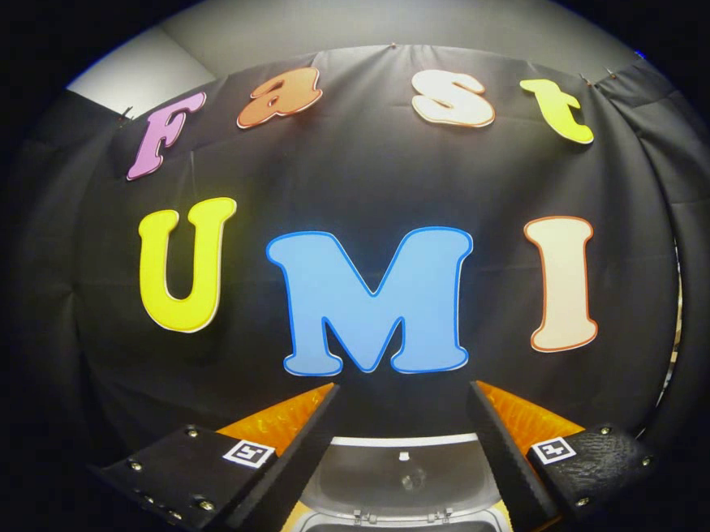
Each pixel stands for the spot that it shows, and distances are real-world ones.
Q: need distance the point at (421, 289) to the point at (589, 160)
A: 519mm
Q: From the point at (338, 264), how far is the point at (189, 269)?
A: 317mm
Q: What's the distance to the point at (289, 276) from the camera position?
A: 425mm
